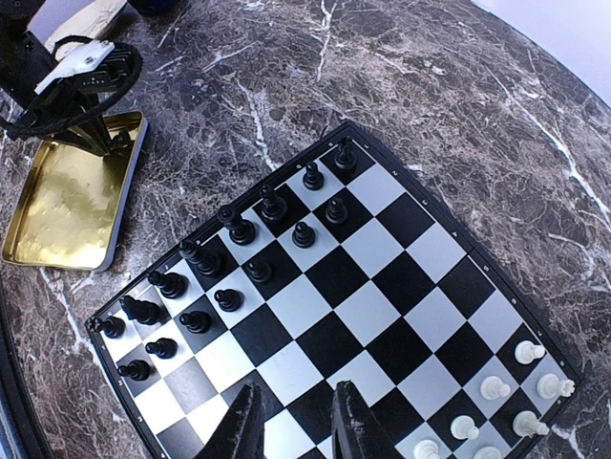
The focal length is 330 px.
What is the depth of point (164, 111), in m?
0.318
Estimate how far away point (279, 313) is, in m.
0.210
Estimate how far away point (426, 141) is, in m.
0.260
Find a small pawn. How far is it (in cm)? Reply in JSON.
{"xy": [527, 351], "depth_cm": 17.1}
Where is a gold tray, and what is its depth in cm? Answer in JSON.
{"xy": [69, 212], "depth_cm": 28.7}
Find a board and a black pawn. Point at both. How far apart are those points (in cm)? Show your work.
Board: pixel (395, 306), depth ≈ 20.1 cm
Black pawn: pixel (304, 236), depth ≈ 22.1 cm
Gap in the image plane ≈ 7.4 cm
Depth gap = 22.1 - 20.1 = 2.0 cm
Straight-line distance = sqrt(gap in the image plane^2 + depth gap^2) = sqrt(7.4^2 + 2.0^2) = 7.7 cm
